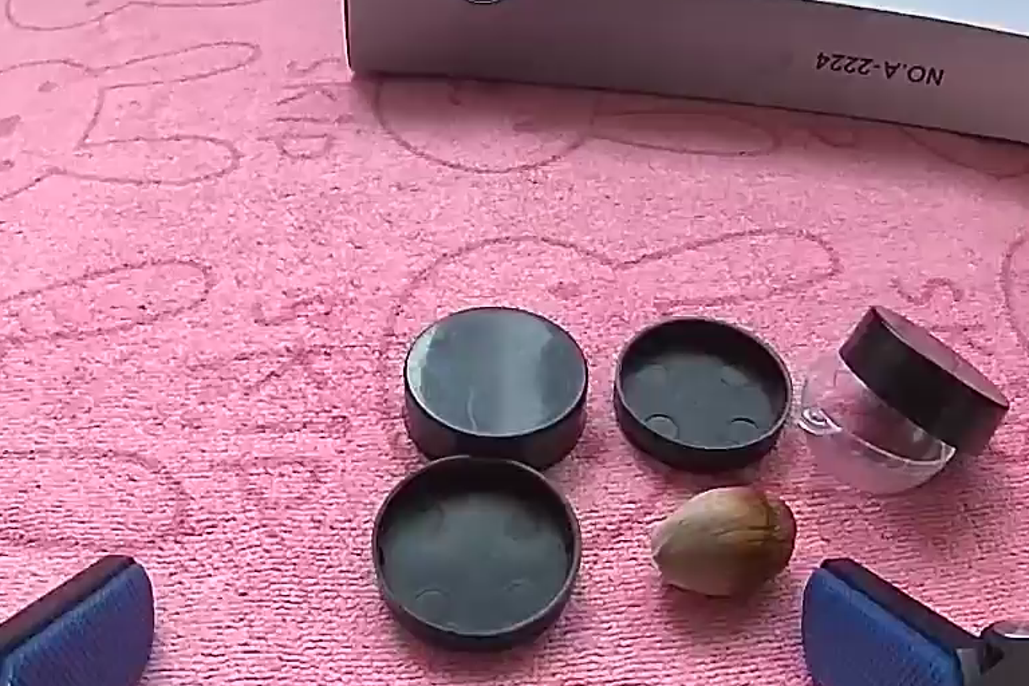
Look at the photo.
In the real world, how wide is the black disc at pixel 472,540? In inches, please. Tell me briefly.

About 1.3 inches across.

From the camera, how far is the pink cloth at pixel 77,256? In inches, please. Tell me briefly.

Somewhere near 8.6 inches.

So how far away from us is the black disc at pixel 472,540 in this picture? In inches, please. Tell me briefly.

Roughly 6.4 inches from the viewpoint.

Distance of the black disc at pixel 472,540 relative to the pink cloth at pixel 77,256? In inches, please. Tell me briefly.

It's about 4.8 inches.

